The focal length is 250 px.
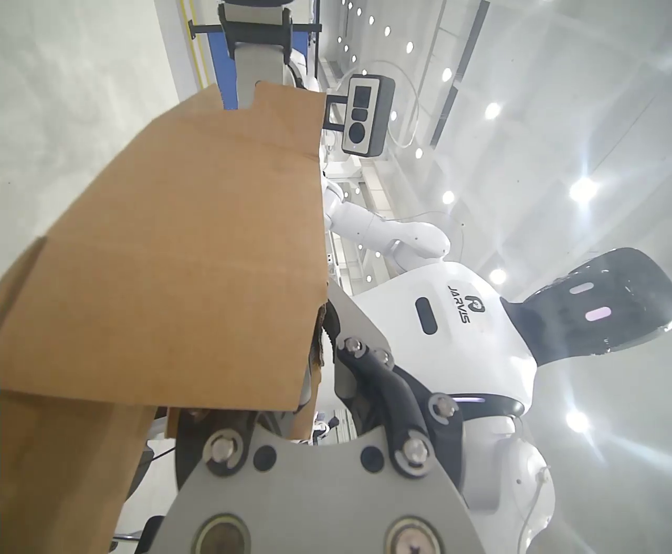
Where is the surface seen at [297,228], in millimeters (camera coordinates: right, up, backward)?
(-8, 17, -82)

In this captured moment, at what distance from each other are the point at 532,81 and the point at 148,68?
5.316 meters

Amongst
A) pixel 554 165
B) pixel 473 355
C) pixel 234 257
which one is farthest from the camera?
pixel 554 165

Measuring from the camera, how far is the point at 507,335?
396 millimetres

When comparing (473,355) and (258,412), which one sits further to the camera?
(473,355)

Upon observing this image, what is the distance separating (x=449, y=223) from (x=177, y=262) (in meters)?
5.925

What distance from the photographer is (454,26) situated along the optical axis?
4076 millimetres

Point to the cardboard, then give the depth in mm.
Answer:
[183, 263], 66 mm

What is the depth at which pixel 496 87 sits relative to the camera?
393.1cm

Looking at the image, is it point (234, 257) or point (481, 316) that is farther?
point (481, 316)

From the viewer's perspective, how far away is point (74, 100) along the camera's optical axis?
0.238 meters

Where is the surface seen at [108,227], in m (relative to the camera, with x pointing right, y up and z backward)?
(-0.059, 0.015, -0.067)

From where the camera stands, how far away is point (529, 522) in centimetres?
27.4

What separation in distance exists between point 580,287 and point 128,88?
0.795 m

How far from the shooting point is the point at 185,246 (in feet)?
0.226

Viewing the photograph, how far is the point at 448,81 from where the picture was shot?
4614 millimetres

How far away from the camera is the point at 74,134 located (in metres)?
0.242

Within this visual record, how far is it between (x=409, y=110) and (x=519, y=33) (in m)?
2.601
